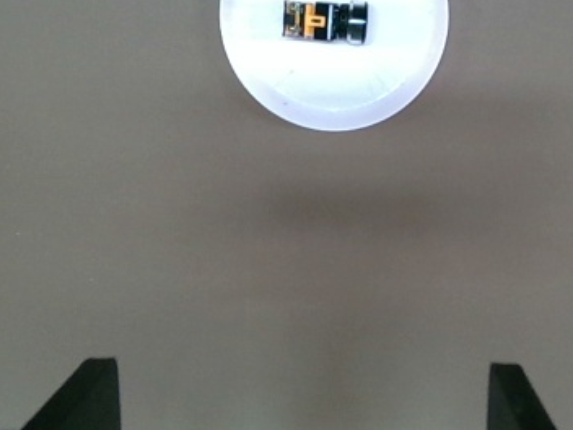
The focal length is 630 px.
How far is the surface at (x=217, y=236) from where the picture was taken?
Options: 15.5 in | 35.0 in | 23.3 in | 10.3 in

23.3 in

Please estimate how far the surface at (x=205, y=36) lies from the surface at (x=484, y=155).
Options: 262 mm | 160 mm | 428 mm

262 mm

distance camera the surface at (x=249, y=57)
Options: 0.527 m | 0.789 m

0.527 m

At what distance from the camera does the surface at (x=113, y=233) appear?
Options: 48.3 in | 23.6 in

23.6 in

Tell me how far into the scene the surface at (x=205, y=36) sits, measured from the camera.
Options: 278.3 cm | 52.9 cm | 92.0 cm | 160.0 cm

52.9 cm

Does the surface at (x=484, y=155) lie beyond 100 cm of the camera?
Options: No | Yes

No

